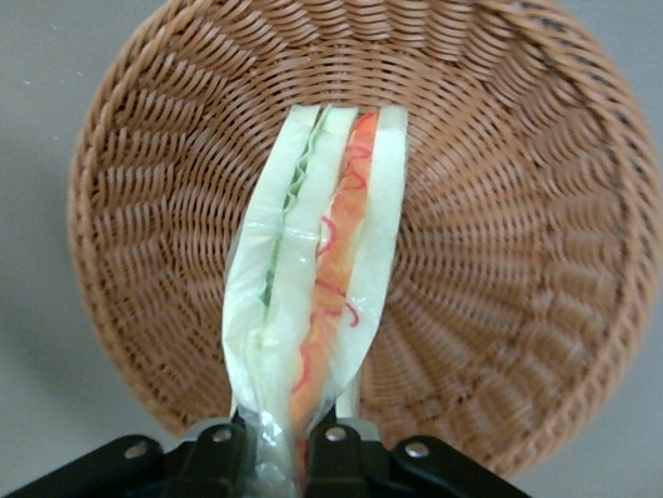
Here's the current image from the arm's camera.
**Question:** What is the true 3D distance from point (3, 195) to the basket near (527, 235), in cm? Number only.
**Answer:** 33.0

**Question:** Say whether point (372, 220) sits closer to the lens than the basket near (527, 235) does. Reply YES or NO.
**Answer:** YES

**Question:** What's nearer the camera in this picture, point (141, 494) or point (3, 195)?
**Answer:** point (141, 494)

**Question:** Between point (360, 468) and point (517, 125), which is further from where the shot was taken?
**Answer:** point (517, 125)

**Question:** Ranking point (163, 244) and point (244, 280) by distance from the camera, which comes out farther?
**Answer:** point (163, 244)

